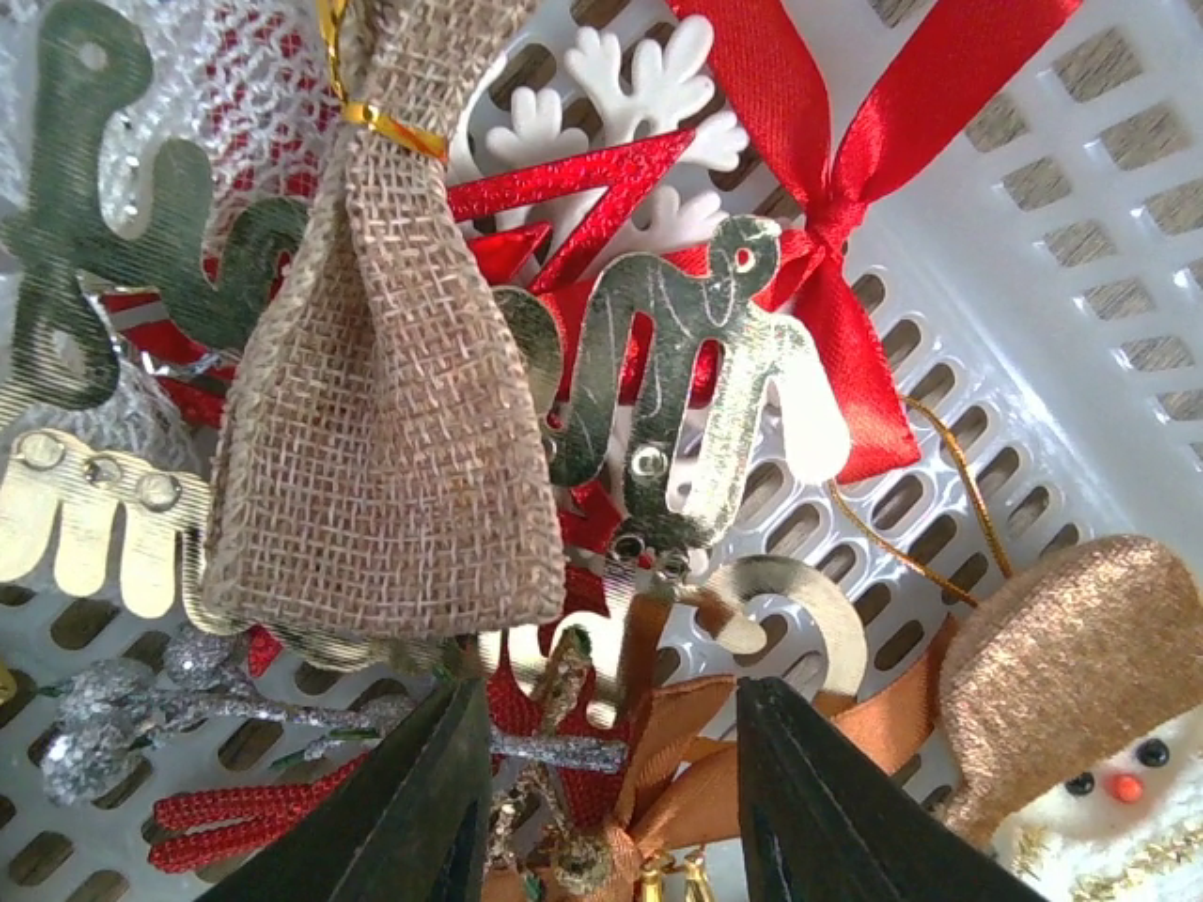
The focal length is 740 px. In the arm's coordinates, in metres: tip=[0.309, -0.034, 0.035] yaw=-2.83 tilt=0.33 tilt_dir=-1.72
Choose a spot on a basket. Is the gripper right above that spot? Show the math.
Basket: at (1029, 277)
Going straight down, the gripper lands at: (604, 695)
Offset right in the image ≈ 0.064 m
Offset up in the image ≈ 0.057 m
Image right, in the arm's axes = (cos(yaw), sin(yaw)) = (cos(-2.83), sin(-2.83)) = (-0.952, -0.307)
Image up, in the arm's axes = (-sin(yaw), cos(yaw)) = (0.307, -0.952)
Move = offset right * image right + offset up * image up = 0.064 * (-0.952, -0.307) + 0.057 * (0.307, -0.952) = (-0.043, -0.074) m
Target = tip + move = (0.309, -0.034) + (-0.043, -0.074) = (0.266, -0.108) m
Length of the move = sqrt((-0.043)^2 + (-0.074)^2) = 0.086 m
Lined up (within 0.02 m)? 0.086 >= 0.02, so no
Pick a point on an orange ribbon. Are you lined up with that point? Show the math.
Orange ribbon: at (662, 812)
Going straight down, the gripper lands at: (604, 695)
Offset right in the image ≈ 0.008 m
Offset up in the image ≈ -0.017 m
Image right, in the arm's axes = (cos(yaw), sin(yaw)) = (cos(-2.83), sin(-2.83)) = (-0.952, -0.307)
Image up, in the arm's axes = (-sin(yaw), cos(yaw)) = (0.307, -0.952)
Move = offset right * image right + offset up * image up = 0.008 * (-0.952, -0.307) + (-0.017) * (0.307, -0.952) = (-0.013, 0.014) m
Target = tip + move = (0.309, -0.034) + (-0.013, 0.014) = (0.296, -0.020) m
Length of the move = sqrt((-0.013)^2 + 0.014^2) = 0.019 m
Lined up (within 0.02 m)? 0.019 < 0.02, so yes
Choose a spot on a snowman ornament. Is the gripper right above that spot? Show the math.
Snowman ornament: at (1117, 831)
Going straight down, the gripper lands at: (604, 695)
Offset right in the image ≈ 0.082 m
Offset up in the image ≈ -0.030 m
Image right, in the arm's axes = (cos(yaw), sin(yaw)) = (cos(-2.83), sin(-2.83)) = (-0.952, -0.307)
Image up, in the arm's axes = (-sin(yaw), cos(yaw)) = (0.307, -0.952)
Move = offset right * image right + offset up * image up = 0.082 * (-0.952, -0.307) + (-0.030) * (0.307, -0.952) = (-0.087, 0.003) m
Target = tip + move = (0.309, -0.034) + (-0.087, 0.003) = (0.222, -0.031) m
Length of the move = sqrt((-0.087)^2 + 0.003^2) = 0.087 m
Lined up (within 0.02 m)? 0.087 >= 0.02, so no
